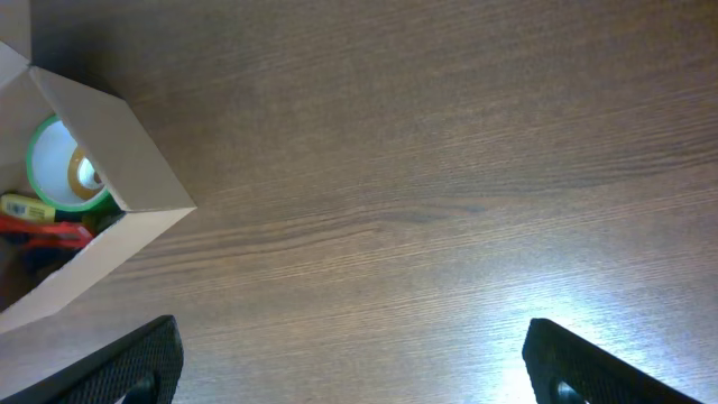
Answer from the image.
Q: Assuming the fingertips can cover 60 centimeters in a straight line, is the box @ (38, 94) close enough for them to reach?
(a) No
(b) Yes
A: (b) Yes
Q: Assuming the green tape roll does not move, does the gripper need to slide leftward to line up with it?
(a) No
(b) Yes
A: (b) Yes
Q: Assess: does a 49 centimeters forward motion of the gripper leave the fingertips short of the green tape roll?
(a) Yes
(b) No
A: (b) No
